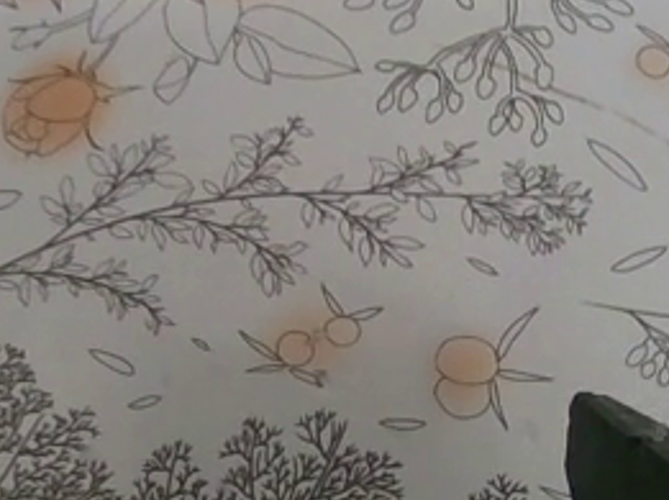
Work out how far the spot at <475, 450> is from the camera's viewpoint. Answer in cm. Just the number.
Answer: 17.7
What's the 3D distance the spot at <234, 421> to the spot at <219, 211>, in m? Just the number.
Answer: 0.040
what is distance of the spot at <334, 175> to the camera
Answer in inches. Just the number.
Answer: 7.6
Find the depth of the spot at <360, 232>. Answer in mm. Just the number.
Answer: 189
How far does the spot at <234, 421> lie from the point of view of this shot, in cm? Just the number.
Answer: 17.8
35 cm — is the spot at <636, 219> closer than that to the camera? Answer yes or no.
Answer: yes
